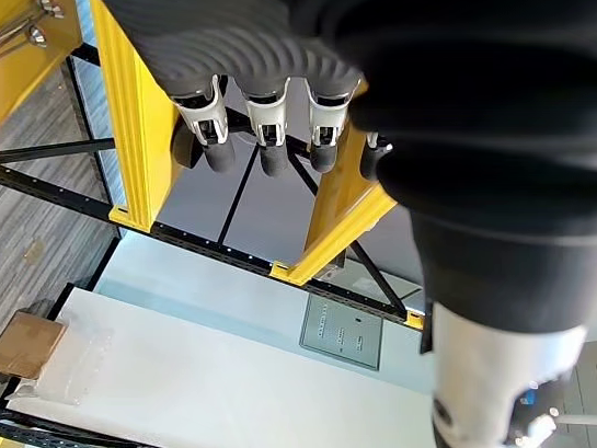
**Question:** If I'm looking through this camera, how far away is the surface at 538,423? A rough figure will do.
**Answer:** Around 6 centimeters.

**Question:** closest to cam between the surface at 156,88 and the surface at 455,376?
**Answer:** The surface at 455,376.

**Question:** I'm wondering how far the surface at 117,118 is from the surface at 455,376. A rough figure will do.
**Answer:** Around 56 centimeters.

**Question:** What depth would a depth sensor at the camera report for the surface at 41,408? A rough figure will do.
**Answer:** Around 154 centimeters.

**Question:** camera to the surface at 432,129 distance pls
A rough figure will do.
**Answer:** Around 6 centimeters.

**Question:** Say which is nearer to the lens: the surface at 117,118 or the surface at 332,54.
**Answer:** The surface at 332,54.

